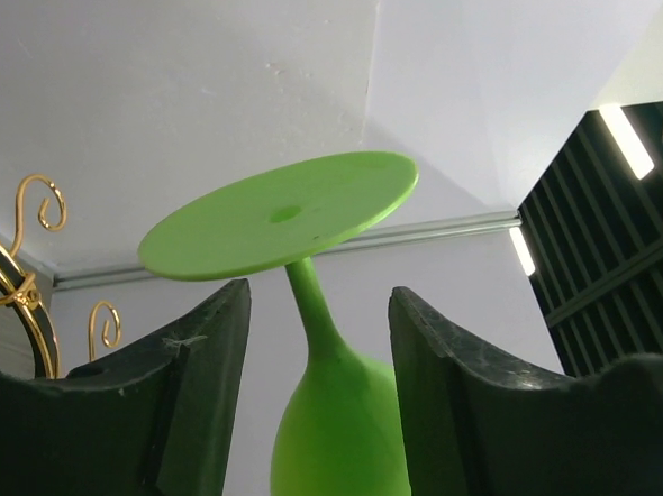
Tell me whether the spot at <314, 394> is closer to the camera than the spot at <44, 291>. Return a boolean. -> true
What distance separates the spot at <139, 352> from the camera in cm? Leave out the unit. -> 8.6
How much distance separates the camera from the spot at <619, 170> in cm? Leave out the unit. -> 212.1
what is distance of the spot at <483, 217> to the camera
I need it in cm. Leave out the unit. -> 91.5
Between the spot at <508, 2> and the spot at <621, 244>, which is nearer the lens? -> spot at <508, 2>
